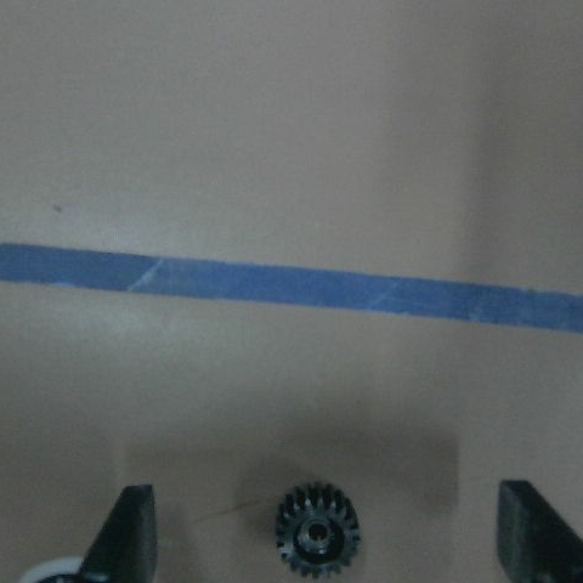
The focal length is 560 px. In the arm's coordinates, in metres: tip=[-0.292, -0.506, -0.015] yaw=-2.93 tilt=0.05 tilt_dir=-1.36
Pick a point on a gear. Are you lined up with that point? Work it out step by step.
Gear: at (318, 535)
Going straight down, the gripper lands at: (322, 495)
Offset right in the image ≈ -0.002 m
Offset up in the image ≈ -0.007 m
Image right, in the arm's axes = (cos(yaw), sin(yaw)) = (cos(-2.93), sin(-2.93)) = (-0.978, -0.210)
Image up, in the arm's axes = (-sin(yaw), cos(yaw)) = (0.210, -0.978)
Move = offset right · image right + offset up · image up = -0.002 · (-0.978, -0.210) + (-0.007) · (0.210, -0.978) = (0.000, 0.007) m
Target = tip + move = (-0.292, -0.506) + (0.000, 0.007) = (-0.292, -0.499) m
Length of the move = √(0.000² + 0.007²) = 0.007 m
Lined up (within 0.02 m)? 0.007 < 0.02, so yes
